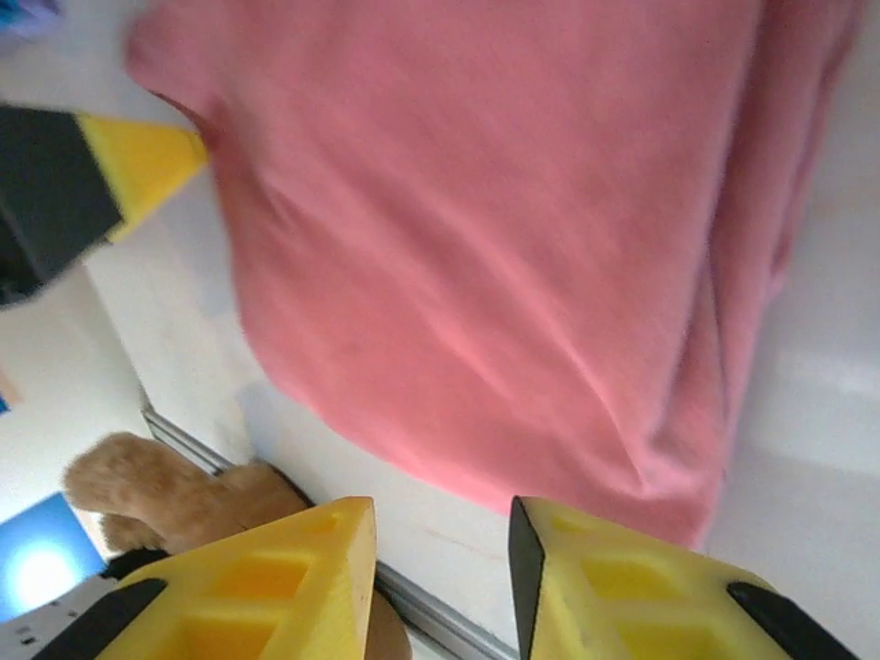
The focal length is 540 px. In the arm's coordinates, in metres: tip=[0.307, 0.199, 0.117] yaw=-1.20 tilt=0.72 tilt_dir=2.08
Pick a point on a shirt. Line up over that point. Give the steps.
Shirt: pixel (481, 234)
Spot straight below the gripper: (623, 353)
Offset right in the picture ≈ -0.046 m
Offset up in the picture ≈ 0.019 m
Picture right, in the arm's axes = (cos(yaw), sin(yaw)) = (cos(-1.20), sin(-1.20)) = (0.362, -0.932)
Picture up, in the arm's axes = (-sin(yaw), cos(yaw)) = (0.932, 0.362)
Move = offset right × picture right + offset up × picture up = -0.046 × (0.362, -0.932) + 0.019 × (0.932, 0.362) = (0.001, 0.050) m
Target = tip + move = (0.307, 0.199) + (0.001, 0.050) = (0.308, 0.249) m
Distance to move = √(0.001² + 0.050²) = 0.050 m
Lined up to begin with (within 0.02 m)? 0.050 ≥ 0.02, so no
